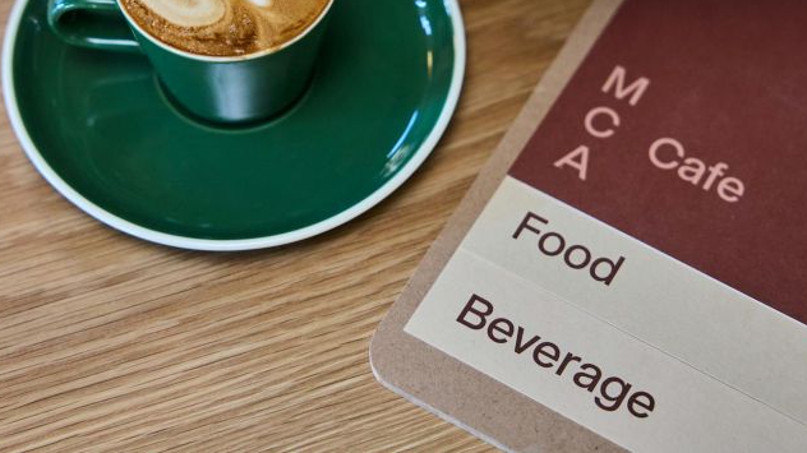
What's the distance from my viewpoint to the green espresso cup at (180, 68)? 47.6 cm
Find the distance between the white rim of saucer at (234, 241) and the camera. 47.0 cm
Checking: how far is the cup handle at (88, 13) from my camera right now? 50.3 cm
